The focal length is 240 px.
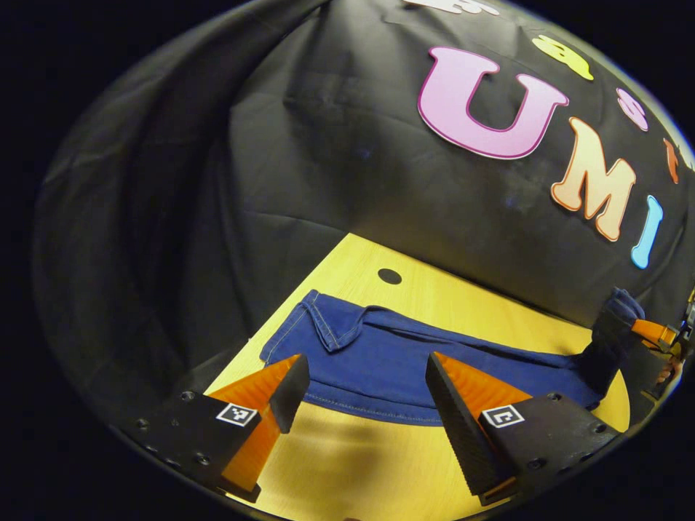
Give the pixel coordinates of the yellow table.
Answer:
[357,463]

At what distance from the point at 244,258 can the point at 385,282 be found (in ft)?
1.425

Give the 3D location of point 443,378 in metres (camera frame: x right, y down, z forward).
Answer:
(0.050, 0.072, 0.102)

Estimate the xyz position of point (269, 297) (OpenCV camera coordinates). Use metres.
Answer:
(-0.261, 0.139, 0.736)

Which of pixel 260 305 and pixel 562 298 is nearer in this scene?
pixel 562 298

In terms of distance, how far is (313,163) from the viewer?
1.633ft

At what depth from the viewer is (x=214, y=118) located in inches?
14.98

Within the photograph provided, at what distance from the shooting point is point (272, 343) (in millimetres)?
267

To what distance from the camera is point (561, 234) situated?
363 millimetres

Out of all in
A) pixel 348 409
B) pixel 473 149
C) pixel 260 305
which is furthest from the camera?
pixel 260 305

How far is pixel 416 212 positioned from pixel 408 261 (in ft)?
0.478

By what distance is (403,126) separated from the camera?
39.4cm

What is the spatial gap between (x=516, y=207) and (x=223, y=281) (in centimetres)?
80.3

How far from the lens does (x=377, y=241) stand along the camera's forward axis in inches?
22.86

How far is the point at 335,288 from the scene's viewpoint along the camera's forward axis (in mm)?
410

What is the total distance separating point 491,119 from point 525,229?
0.925 feet

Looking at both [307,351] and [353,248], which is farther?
[353,248]

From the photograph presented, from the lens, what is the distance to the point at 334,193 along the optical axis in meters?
0.534
